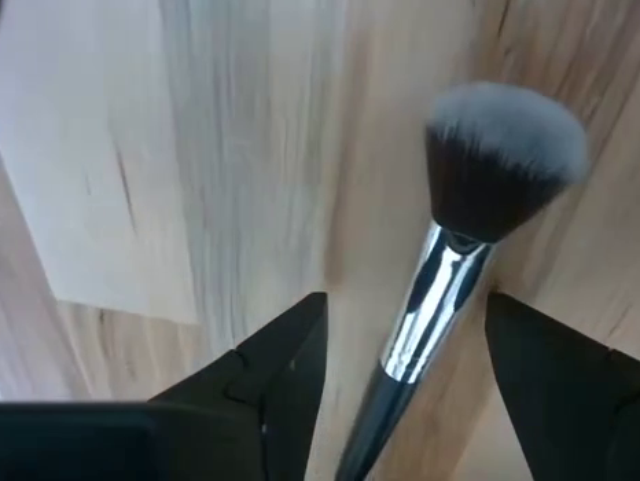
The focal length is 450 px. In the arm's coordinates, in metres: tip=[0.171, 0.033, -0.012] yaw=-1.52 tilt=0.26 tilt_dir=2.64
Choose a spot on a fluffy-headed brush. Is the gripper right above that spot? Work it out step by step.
Fluffy-headed brush: at (469, 234)
Going straight down, the gripper lands at: (410, 314)
Error right in the picture ≈ 0.011 m
Error up in the picture ≈ 0.025 m
Picture right, in the arm's axes = (cos(yaw), sin(yaw)) = (cos(-1.52), sin(-1.52)) = (0.051, -0.999)
Picture up, in the arm's axes = (-sin(yaw), cos(yaw)) = (0.999, 0.051)
Move = error right * picture right + error up * picture up = 0.011 * (0.051, -0.999) + 0.025 * (0.999, 0.051) = (0.026, -0.010) m
Goal = tip + move = (0.171, 0.033) + (0.026, -0.010) = (0.197, 0.023) m
Distance to move = sqrt(0.026^2 + (-0.010)^2) = 0.028 m
Lined up (within 0.02 m)? 0.028 >= 0.02, so no
